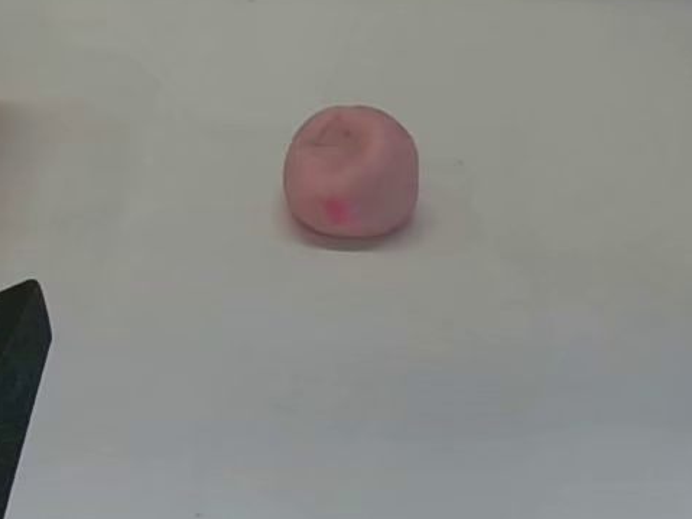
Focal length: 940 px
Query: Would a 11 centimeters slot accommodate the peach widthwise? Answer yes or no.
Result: yes
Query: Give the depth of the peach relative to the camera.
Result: 40.4 centimeters
